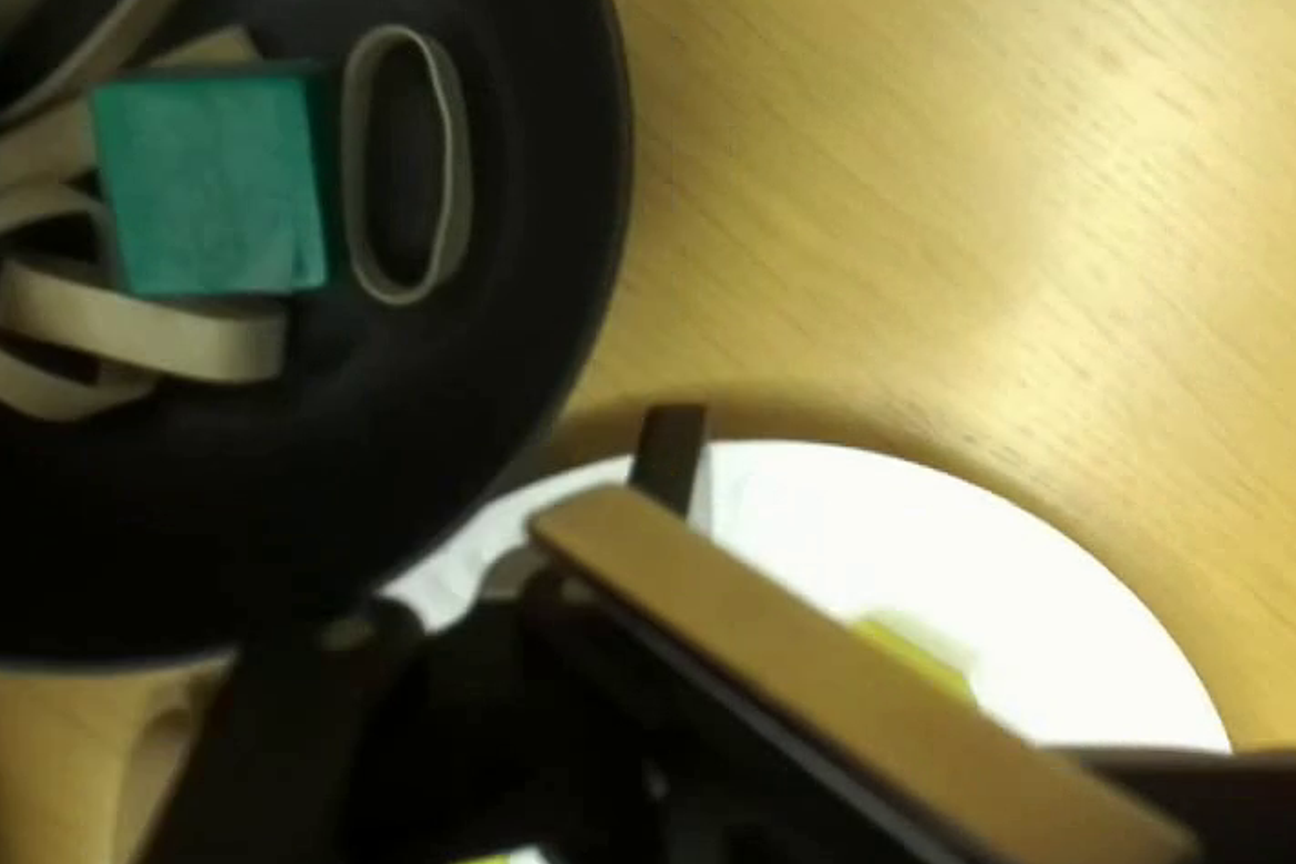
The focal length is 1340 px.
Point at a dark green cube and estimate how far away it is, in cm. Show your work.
Position in the image: (212, 135)
Edge pixels: (102, 190), (331, 174)
Span in the image = √((331 - 102)² + (190 - 174)²) = 230 px
True span ≈ 4.0 cm
Distance = focal length × true span / span in the image = 1340 × 4.0 / 230 = 23.3 cm
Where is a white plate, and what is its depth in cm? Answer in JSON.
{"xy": [884, 542], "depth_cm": 27.2}
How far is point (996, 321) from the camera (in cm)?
28.6
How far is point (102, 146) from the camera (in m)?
0.238
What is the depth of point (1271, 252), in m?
0.288
